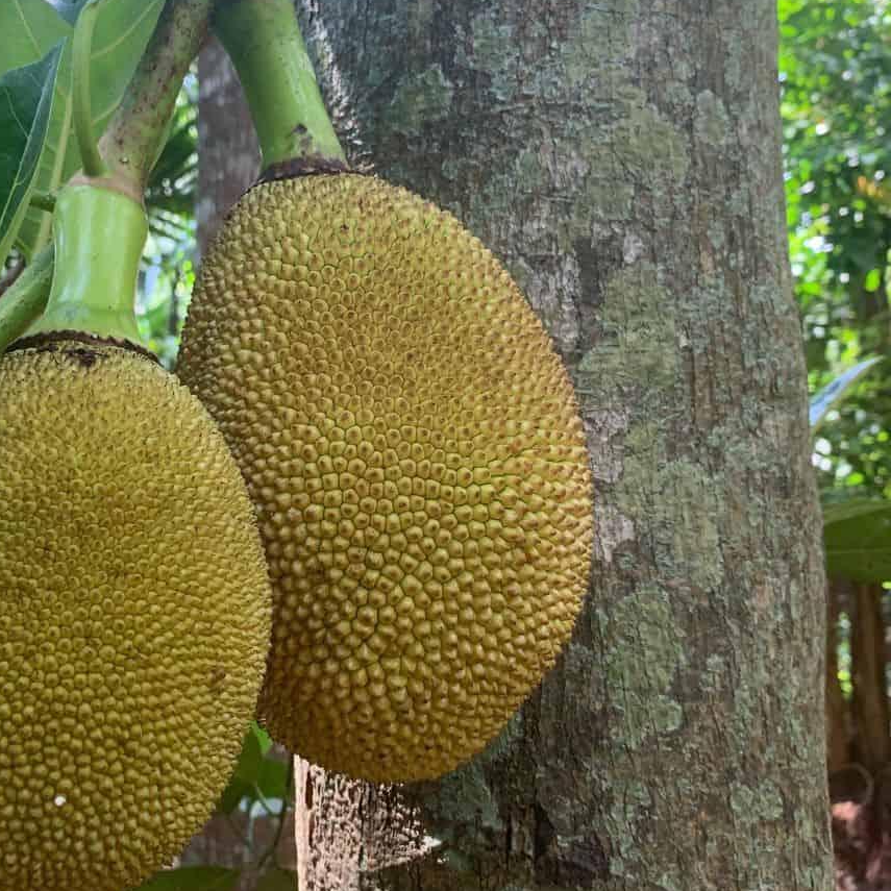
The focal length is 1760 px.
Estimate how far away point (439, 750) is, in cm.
90.5
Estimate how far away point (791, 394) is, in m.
1.09
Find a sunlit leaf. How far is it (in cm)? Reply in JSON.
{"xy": [19, 10], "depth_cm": 113.2}
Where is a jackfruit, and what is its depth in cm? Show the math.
Pixel: (390, 467)
Endpoints: (328, 176), (450, 767)
Span in pixels = sqrt((450 - 328)^2 + (767 - 176)^2) = 603 px
Real span: about 31.4 cm
Distance from the camera = focal length * real span / span in pixels = 1760 * 31.4 / 603 = 91.6 cm
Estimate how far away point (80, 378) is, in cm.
88.8
